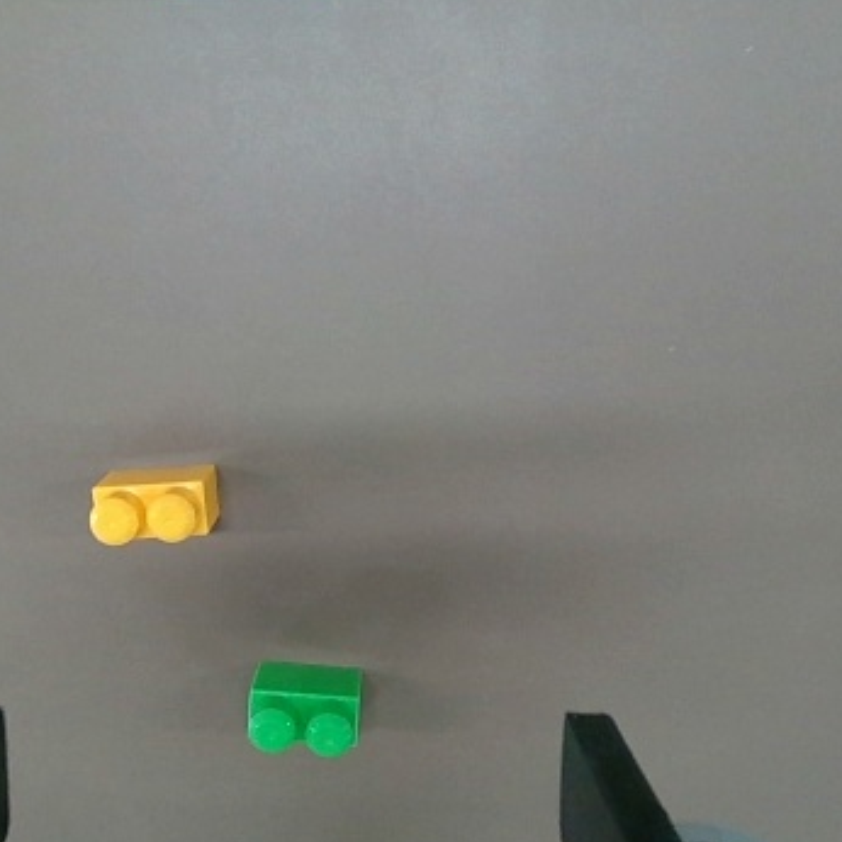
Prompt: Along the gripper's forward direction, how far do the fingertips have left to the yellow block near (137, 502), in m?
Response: Roughly 0.350 m ahead of the tips.

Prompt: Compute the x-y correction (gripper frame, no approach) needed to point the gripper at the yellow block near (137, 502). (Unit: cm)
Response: The gripper should go 10.6 cm to the left and 3.7 cm down.

